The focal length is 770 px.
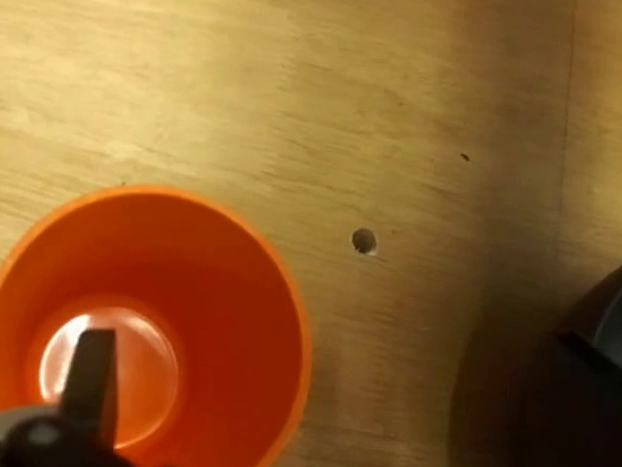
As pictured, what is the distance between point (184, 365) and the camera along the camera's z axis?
0.248 m

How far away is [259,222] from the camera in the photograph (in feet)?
0.931

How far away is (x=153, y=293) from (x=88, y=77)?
91 mm

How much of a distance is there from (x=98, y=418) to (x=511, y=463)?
0.209 meters

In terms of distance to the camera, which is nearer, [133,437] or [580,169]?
[133,437]

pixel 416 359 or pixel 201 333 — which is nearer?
pixel 201 333

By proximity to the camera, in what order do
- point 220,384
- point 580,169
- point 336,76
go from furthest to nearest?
point 580,169 > point 336,76 > point 220,384

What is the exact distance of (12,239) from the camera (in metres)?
0.250

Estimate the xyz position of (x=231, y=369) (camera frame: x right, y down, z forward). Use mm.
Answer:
(-23, 39, 218)

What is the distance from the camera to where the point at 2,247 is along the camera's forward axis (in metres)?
0.248

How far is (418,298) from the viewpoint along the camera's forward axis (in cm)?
29.8

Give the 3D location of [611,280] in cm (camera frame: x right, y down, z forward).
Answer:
(9.4, 1.5, 26.6)

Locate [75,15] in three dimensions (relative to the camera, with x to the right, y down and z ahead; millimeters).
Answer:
(-87, -81, 282)

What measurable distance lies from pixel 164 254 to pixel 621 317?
181mm

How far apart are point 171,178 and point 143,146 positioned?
0.016 m

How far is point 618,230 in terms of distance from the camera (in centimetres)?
33.8

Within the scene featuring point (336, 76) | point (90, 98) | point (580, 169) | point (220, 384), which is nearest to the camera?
point (220, 384)

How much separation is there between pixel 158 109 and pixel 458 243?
12.5 cm

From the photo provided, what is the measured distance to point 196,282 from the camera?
22.1cm

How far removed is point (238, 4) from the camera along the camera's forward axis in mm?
307

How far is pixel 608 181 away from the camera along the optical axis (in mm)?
343

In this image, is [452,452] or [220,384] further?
[452,452]

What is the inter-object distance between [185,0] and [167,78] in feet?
0.113
